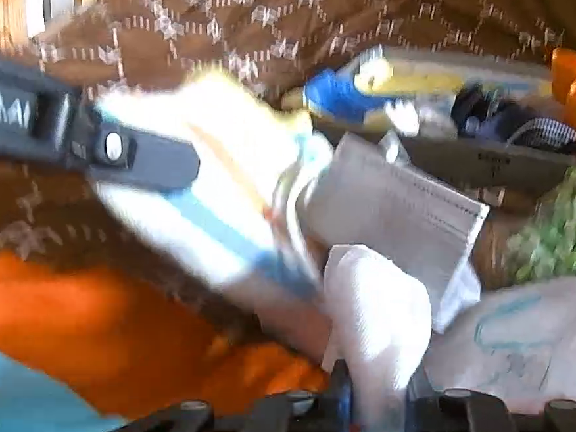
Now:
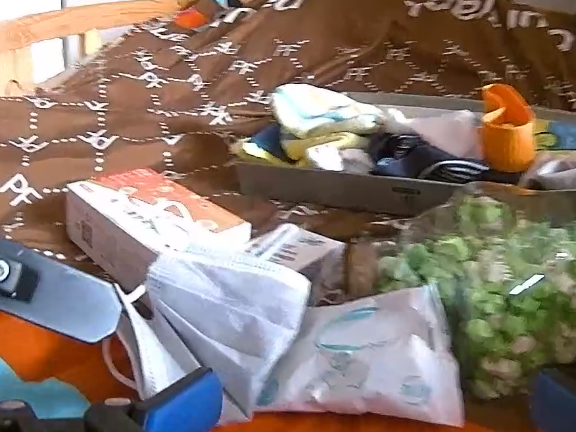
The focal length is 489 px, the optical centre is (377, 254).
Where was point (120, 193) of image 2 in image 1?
hidden
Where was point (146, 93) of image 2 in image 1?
[163, 42]
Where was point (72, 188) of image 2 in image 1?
hidden
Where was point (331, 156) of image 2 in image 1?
[408, 116]
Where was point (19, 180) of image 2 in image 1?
hidden
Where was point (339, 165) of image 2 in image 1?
[416, 126]
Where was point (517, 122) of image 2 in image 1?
out of view
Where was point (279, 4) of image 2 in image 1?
out of view
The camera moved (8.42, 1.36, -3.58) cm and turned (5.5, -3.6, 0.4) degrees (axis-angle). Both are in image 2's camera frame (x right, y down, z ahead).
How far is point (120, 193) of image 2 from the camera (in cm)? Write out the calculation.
Match in image 1: hidden, so can't triangulate
Depth ≈ 31.8 cm
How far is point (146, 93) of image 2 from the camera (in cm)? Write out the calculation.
Match in image 1: (163, 42)
Lens distortion: too large to triangulate
Depth ≈ 57.2 cm
